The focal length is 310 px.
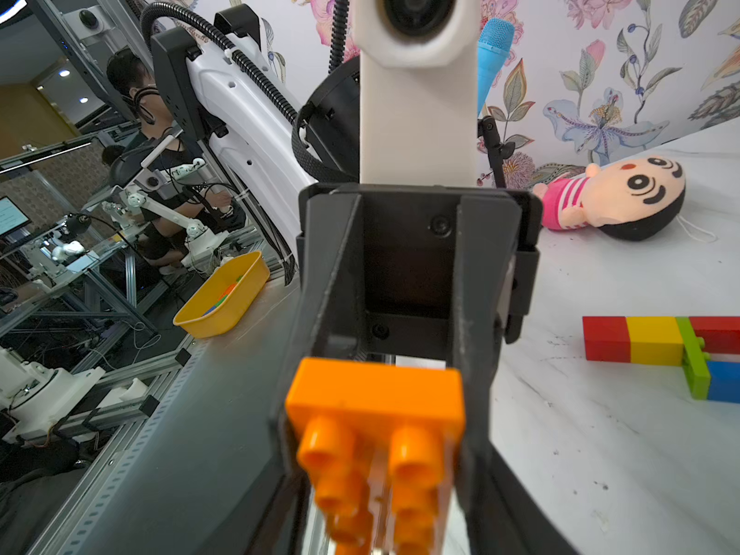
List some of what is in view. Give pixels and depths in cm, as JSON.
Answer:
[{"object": "joined bricks", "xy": [690, 357], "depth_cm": 25.8}]

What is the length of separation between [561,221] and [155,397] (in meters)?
0.845

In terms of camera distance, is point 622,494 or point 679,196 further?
point 679,196

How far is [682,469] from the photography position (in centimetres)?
23.5

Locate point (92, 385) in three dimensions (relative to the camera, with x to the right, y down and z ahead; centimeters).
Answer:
(-73.4, 26.8, 87.2)

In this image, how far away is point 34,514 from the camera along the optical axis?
1.944 ft

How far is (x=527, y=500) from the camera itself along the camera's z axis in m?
0.065

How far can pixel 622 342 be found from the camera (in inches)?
11.50

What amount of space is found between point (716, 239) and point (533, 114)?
372mm

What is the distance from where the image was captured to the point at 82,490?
0.566 meters

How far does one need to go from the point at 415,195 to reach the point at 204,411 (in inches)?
24.15

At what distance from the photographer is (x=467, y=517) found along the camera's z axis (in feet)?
0.221

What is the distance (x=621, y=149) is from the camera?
614 millimetres

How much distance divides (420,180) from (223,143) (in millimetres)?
250

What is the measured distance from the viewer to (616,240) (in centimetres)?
42.5

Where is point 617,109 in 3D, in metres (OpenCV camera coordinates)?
(0.489, -0.308, 0.576)

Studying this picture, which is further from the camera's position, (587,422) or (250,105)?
(587,422)

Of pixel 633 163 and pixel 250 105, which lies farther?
pixel 633 163
